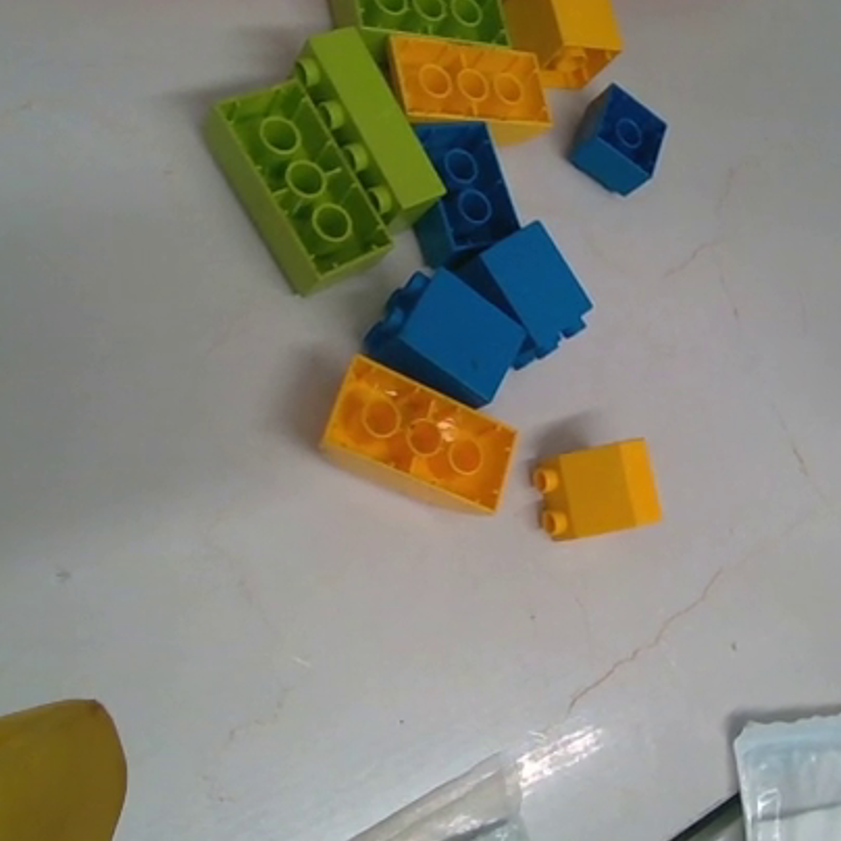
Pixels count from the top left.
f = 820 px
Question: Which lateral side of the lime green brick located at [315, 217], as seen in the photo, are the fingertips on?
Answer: right

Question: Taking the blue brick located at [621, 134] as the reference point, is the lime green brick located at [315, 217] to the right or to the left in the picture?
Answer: left

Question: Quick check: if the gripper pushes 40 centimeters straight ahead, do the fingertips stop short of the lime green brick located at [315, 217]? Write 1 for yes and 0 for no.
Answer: 0

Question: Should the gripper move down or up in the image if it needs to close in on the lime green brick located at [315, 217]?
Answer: up

